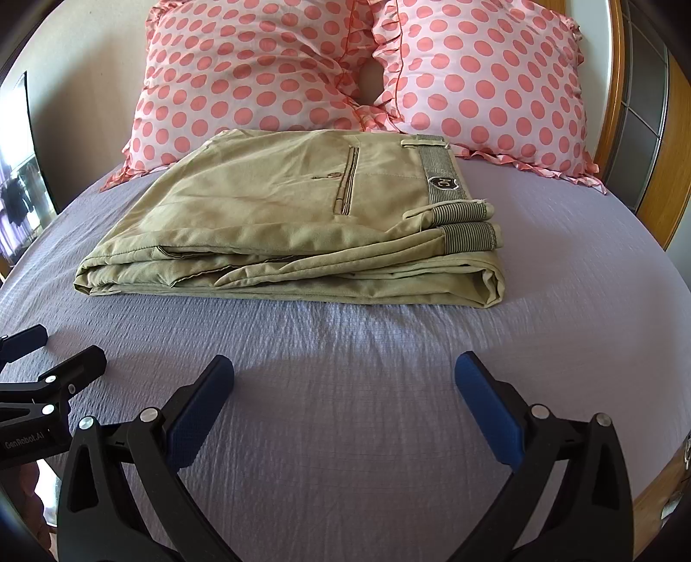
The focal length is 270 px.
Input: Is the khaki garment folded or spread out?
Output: The khaki garment is folded.
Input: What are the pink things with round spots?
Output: They are polka-dot pillows with frilled edges.
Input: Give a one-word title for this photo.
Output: Bedroom
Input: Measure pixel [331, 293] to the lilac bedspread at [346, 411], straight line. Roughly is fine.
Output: approximately 6 centimeters
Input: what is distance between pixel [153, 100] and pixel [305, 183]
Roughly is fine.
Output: approximately 38 centimeters
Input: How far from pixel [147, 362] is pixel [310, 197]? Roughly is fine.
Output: approximately 16 centimeters
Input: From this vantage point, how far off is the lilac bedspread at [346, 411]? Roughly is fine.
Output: approximately 10 centimeters
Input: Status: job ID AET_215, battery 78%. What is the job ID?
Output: The job ID is AET_215.
